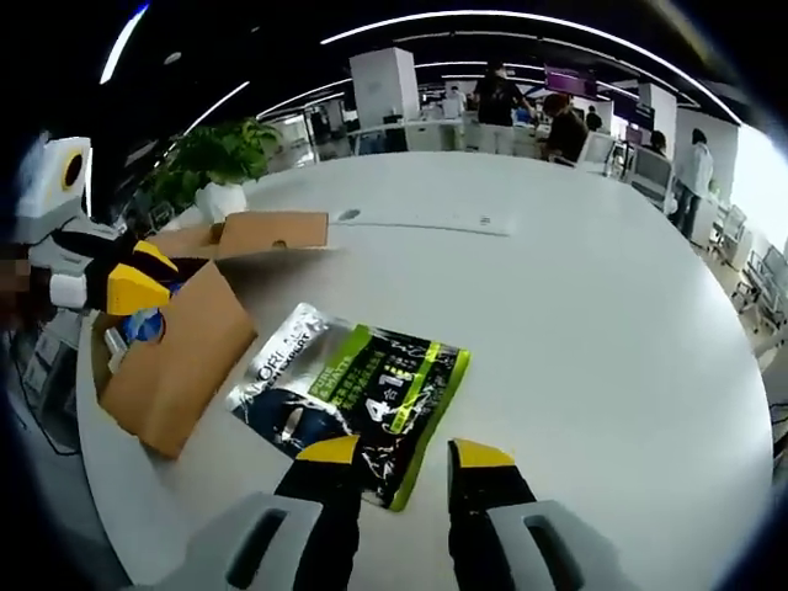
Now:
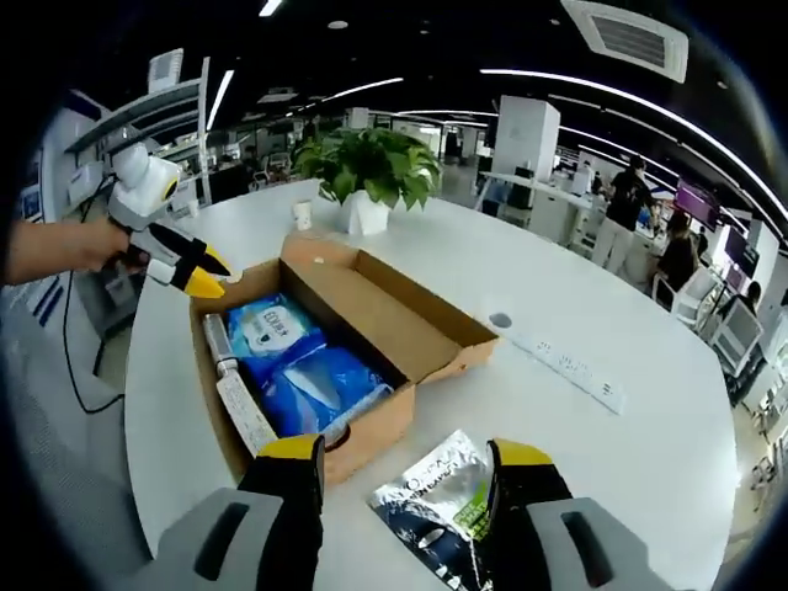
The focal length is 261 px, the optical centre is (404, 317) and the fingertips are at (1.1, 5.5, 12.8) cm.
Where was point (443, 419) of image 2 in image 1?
[290, 304]
